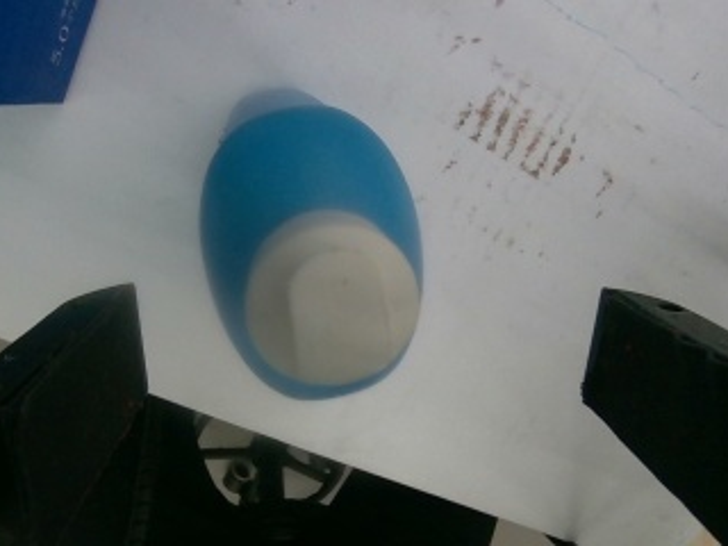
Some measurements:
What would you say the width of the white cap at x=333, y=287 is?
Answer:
approximately 3.1 centimeters
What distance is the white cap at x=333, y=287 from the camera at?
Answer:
approximately 7.9 centimeters
